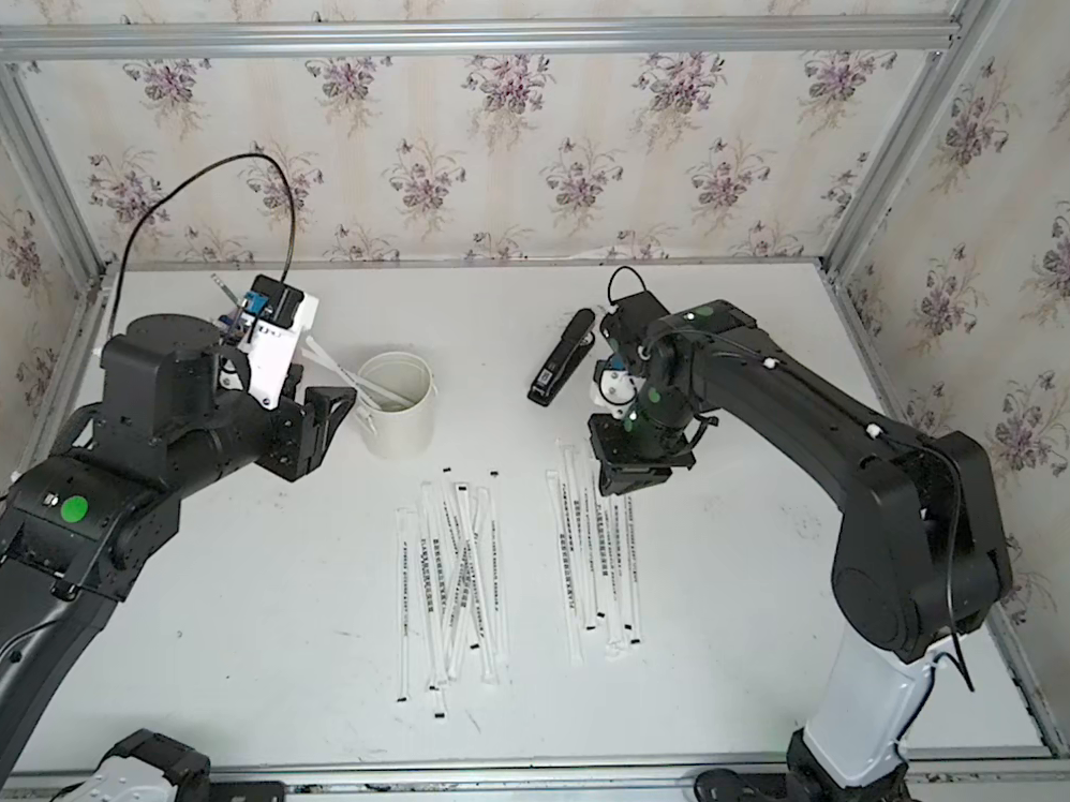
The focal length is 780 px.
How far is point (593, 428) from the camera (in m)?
0.81
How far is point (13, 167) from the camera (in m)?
1.07
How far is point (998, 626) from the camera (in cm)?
92.4
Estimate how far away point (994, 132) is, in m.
0.95
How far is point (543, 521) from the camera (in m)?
0.96
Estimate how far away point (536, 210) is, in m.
1.21
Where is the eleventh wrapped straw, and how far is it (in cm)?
(494, 510), 95.7 cm
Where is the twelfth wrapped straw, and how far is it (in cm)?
(424, 486), 98.6 cm
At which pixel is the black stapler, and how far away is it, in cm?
(570, 351), 108.7 cm
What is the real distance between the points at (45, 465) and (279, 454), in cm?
17.0
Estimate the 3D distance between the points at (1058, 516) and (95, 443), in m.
0.98
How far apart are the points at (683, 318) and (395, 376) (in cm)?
41.6
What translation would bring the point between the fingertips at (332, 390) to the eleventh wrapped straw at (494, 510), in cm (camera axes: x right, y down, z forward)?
16.0, 16.5, 27.6
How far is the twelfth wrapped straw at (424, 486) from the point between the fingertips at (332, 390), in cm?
34.4
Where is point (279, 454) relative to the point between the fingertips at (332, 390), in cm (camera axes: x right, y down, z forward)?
-2.9, 4.2, -8.8
